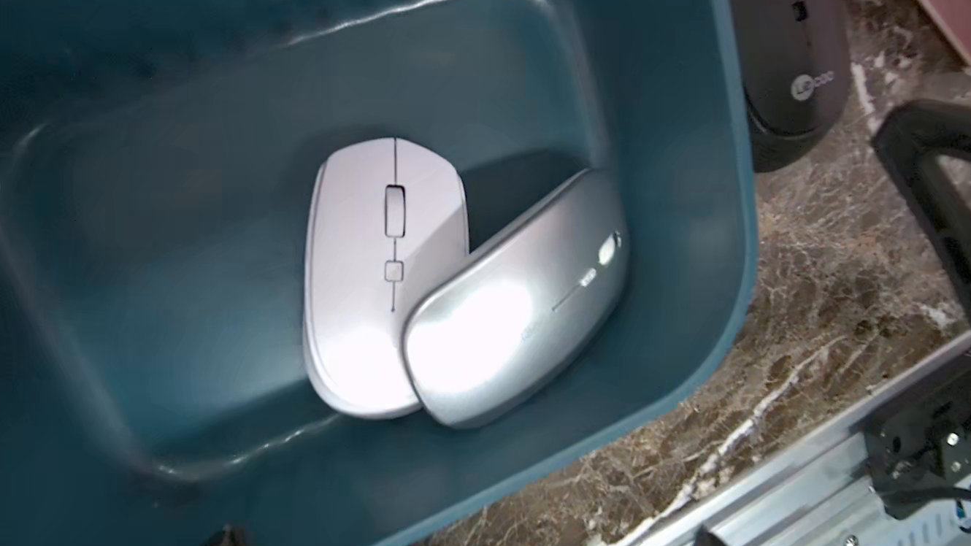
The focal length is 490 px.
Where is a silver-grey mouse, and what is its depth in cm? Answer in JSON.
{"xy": [501, 327], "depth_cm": 16.7}
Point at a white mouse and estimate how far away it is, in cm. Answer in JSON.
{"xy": [388, 217], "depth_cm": 17.0}
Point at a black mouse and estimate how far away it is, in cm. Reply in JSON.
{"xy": [788, 11], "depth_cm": 19.4}
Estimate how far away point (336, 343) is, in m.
0.170
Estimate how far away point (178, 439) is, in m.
0.188
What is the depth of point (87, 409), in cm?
17.6
